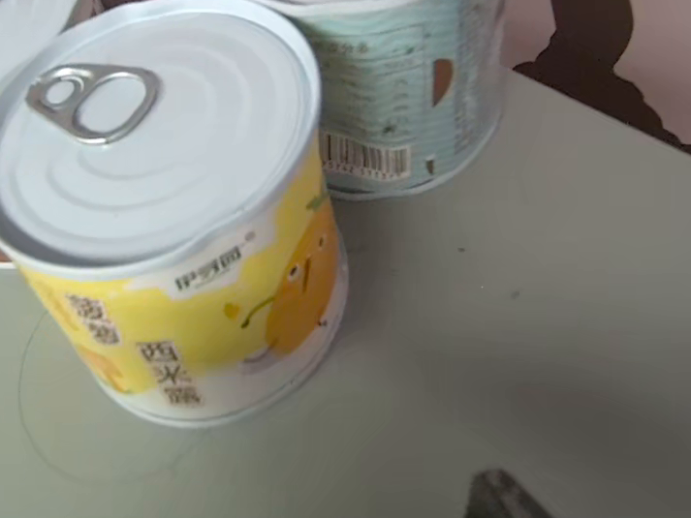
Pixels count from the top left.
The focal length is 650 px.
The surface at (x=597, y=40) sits 52.5 centimeters from the camera.
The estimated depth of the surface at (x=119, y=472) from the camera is 15.2 centimeters.
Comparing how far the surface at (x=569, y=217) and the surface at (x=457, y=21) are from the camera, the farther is the surface at (x=569, y=217).
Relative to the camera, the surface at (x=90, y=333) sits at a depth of 12.6 centimeters.
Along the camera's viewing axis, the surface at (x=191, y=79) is 13.1 centimeters out.
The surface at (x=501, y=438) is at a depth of 15.3 centimeters.
